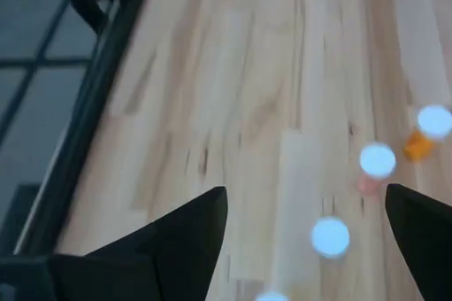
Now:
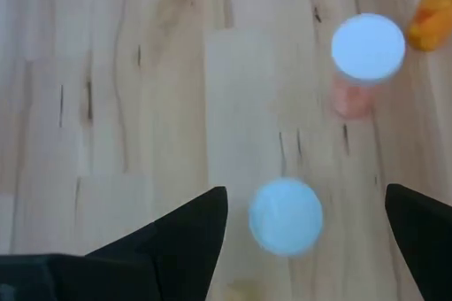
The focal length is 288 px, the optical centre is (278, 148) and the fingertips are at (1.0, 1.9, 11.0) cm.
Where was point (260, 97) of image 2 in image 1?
[312, 174]
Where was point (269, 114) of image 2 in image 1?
[317, 185]
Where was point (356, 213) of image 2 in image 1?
[365, 252]
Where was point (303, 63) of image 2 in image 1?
[340, 157]
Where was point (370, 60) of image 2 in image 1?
[377, 167]
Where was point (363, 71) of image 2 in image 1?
[374, 171]
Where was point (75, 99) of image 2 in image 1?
[196, 158]
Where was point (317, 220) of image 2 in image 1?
[346, 240]
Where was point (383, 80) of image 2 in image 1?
[383, 176]
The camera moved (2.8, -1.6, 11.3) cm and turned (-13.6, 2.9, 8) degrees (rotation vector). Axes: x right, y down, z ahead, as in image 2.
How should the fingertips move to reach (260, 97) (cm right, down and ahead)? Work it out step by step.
Match in image 1: (312, 174)
Lens distortion: small
Corrected for the turn = (312, 174) rotated by (13.6, -2.9, -8) degrees = (296, 101)
Parallax in x = 296 − 260 = 36 px
Pixels from centre = 296 − 278 = 18 px
Depth = (focal length × move right − pixels from centre × move ahead) / parallax = (288 × 2.8 − 18 × 11.3) / 36 = (806.4 − 203.4) / 36 = 603 / 36 = 16.8 cm
Right of the camera = (x − centre x) × depth / focal length = (260 − 278) × 16.8 / 288 = -1.1 cm
Down from the camera = (y − centre y) × depth / focal length = (97 − 148) × 16.8 / 288 = -3.0 cm
From the fingertips = (right, down, depth) − fingertips = (-1.1, -3.0, 16.8) − (1.0, 1.9, 11.0) = (-2.1, -4.9, 5.8) cm
Would closing now pinch that exact spot? no
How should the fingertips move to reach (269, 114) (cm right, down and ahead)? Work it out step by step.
Match in image 1: (317, 185)
Lens distortion: small
Corrected for the turn = (317, 185) rotated by (13.6, -2.9, -8) degrees = (302, 112)
Parallax in x = 302 − 269 = 33 px
Pixels from centre = 302 − 278 = 24 px
Depth = (focal length × move right − pixels from centre × move ahead) / parallax = (288 × 2.8 − 24 × 11.3) / 33 = (806.4 − 271.2) / 33 = 535.2 / 33 = 16.2 cm
Right of the camera = (x − centre x) × depth / focal length = (269 − 278) × 16.2 / 288 = -0.5 cm
Down from the camera = (y − centre y) × depth / focal length = (114 − 148) × 16.2 / 288 = -1.9 cm
From the fingertips = (right, down, depth) − fingertips = (-0.5, -1.9, 16.2) − (1.0, 1.9, 11.0) = (-1.5, -3.8, 5.2) cm
Would closing now pinch that exact spot? no
